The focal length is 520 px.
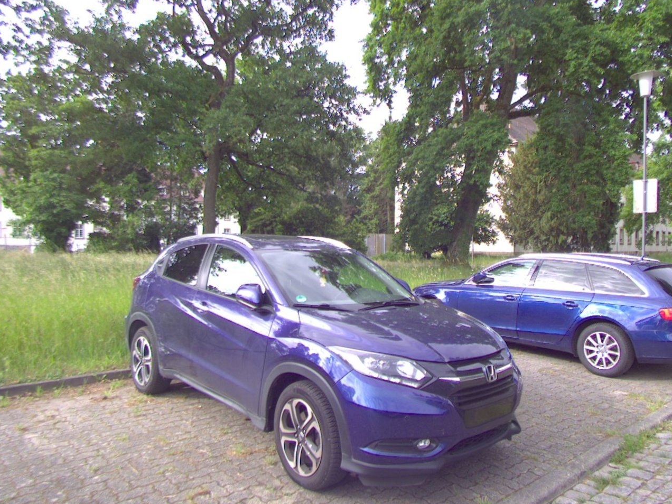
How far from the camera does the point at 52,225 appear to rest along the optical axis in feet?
141

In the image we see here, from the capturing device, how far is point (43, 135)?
46242 mm

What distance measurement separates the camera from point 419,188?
2303cm

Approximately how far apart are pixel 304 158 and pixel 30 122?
103ft

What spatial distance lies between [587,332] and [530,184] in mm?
38258

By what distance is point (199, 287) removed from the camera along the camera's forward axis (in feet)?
15.2

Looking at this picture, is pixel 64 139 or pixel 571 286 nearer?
pixel 571 286

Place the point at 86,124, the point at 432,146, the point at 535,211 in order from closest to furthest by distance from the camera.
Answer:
the point at 86,124, the point at 432,146, the point at 535,211

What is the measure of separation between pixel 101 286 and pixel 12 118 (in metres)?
45.7

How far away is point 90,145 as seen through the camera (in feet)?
68.8

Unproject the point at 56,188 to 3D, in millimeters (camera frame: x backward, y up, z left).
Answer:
(-44631, 5196, 23615)

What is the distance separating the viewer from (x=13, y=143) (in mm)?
42533

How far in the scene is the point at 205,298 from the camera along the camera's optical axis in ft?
14.4

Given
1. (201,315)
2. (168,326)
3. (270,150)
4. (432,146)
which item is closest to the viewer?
(201,315)

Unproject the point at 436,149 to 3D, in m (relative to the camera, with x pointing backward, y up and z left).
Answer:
(-23.26, 4.39, -4.47)

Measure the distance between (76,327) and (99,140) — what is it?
16.5m

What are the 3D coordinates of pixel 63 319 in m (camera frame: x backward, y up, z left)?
(-6.46, -0.80, 3.33)

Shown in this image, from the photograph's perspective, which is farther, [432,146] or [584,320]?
[432,146]

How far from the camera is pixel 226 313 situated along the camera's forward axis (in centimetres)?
414

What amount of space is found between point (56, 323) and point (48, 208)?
4105cm

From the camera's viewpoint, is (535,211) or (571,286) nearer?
(571,286)

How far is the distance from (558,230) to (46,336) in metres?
39.2

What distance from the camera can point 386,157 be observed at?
32.8m
